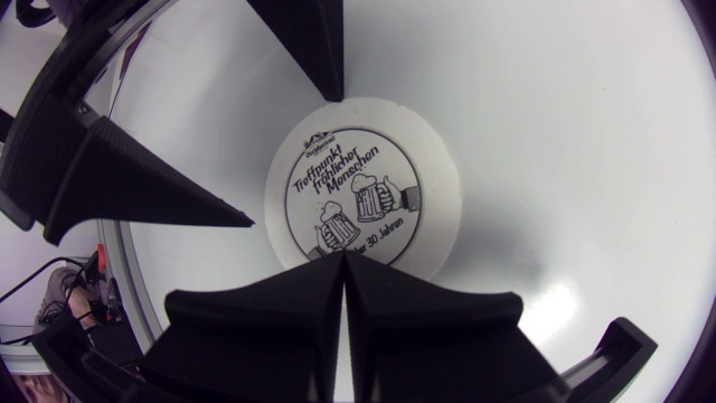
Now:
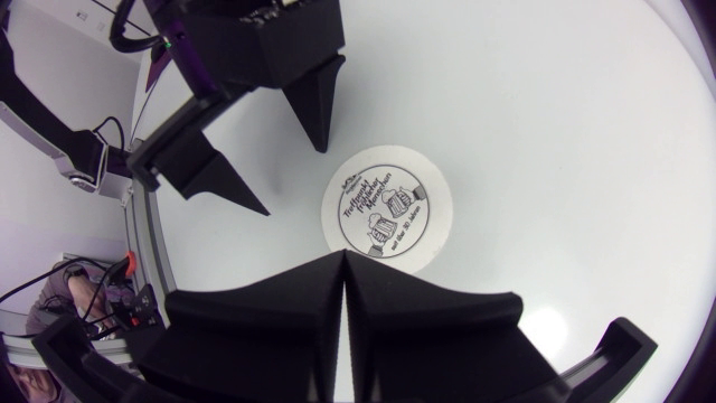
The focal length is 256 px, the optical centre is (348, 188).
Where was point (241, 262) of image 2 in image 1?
[187, 248]
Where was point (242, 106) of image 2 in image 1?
[190, 66]
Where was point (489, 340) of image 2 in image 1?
on the gripper
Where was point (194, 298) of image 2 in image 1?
on the gripper
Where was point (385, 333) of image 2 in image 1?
on the gripper
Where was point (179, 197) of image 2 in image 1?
hidden
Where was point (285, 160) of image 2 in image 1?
[225, 114]
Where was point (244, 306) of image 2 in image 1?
on the gripper
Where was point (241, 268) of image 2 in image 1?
[188, 255]
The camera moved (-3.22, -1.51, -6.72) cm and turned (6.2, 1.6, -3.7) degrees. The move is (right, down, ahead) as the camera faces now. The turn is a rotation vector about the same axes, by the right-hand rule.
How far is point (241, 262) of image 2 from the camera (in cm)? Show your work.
In image 1: (187, 248)
Lens distortion: too large to triangulate
Estimated depth ≈ 23.2 cm
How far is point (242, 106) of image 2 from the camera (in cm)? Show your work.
In image 1: (190, 66)
Lens distortion: too large to triangulate
Estimated depth ≈ 27.9 cm
